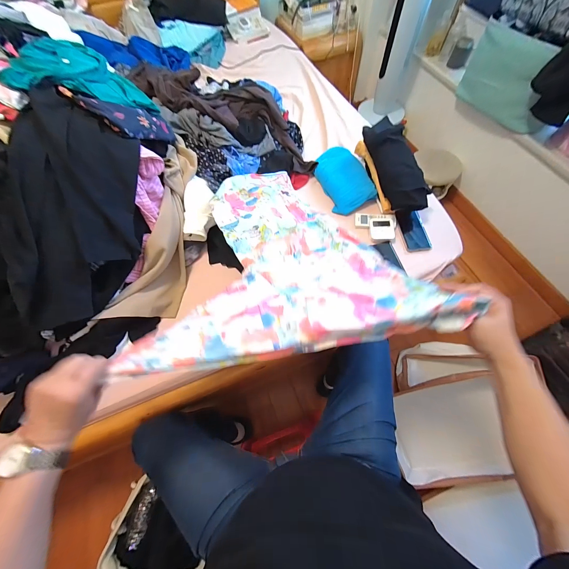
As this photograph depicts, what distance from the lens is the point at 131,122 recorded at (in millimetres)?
598

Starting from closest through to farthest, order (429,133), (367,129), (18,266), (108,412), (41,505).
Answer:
(41,505) → (18,266) → (108,412) → (367,129) → (429,133)

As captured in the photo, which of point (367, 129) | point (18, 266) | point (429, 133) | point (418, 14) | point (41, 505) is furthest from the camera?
point (429, 133)

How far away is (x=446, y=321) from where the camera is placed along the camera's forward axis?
0.400 metres

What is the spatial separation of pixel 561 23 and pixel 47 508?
69.22 inches

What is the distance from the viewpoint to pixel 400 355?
3.603 ft

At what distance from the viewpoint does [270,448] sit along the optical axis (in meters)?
1.004

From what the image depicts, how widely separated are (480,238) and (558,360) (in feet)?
2.153

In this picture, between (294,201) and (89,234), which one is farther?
(294,201)

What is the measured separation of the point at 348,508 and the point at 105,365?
0.407m

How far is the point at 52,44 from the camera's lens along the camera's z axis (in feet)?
1.874

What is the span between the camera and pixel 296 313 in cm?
44.9

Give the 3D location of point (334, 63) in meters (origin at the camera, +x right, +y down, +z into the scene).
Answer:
(0.302, -1.345, 1.469)

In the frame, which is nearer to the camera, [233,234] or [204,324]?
[204,324]

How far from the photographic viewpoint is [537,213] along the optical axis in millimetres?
1264

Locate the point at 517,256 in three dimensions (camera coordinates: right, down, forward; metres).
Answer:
(1.129, -0.135, 1.168)

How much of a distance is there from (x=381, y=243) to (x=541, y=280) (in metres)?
0.943

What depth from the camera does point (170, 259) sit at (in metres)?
0.721

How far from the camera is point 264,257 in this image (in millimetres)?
549

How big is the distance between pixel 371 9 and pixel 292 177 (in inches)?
52.86

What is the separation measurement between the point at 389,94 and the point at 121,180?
1551 mm

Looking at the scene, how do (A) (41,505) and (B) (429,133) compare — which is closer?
(A) (41,505)

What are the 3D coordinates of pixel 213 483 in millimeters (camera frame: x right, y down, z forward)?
(-156, 436, 528)
